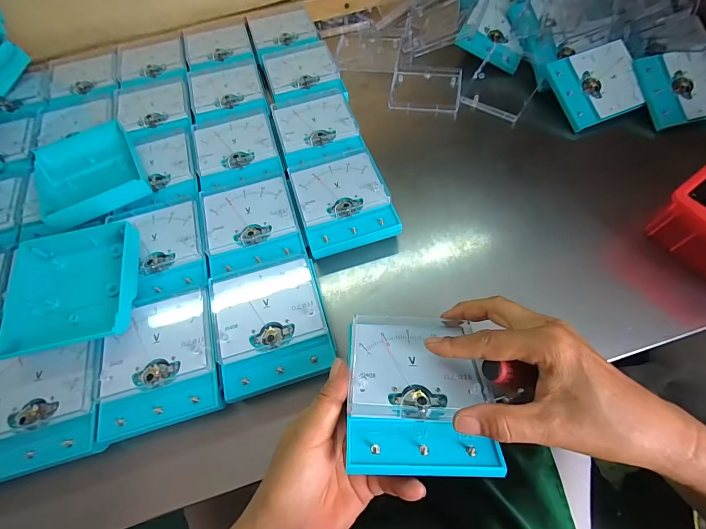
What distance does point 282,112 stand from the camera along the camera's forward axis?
0.437 metres

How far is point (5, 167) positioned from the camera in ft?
1.387

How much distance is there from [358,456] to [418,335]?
0.344 feet

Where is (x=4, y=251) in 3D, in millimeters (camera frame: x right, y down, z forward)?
(-367, -13, 357)

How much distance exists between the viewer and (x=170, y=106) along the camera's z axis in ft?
1.502

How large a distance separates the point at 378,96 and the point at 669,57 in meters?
0.369

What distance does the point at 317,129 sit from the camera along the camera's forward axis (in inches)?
16.62

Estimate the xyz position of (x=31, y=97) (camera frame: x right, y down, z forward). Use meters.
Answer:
(-0.461, -0.239, 0.486)

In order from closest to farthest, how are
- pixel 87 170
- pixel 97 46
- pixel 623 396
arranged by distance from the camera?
pixel 623 396, pixel 87 170, pixel 97 46

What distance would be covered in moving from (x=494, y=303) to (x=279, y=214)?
0.756ft

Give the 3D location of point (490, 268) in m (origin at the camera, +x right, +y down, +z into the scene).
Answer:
(0.144, 0.004, 0.354)

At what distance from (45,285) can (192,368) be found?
172 mm

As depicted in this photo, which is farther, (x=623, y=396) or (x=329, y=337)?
(x=329, y=337)

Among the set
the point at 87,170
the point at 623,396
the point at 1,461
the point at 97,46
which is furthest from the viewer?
the point at 97,46

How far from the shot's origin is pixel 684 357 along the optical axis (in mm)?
707

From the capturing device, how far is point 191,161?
409mm

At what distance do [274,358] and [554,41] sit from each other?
548 mm

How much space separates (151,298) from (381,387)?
0.243m

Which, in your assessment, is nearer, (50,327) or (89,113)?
(50,327)

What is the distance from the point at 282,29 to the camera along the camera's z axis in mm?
525

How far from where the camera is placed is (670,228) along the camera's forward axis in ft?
1.094

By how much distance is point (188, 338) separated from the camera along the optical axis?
30.3 cm

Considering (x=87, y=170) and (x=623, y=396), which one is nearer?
(x=623, y=396)
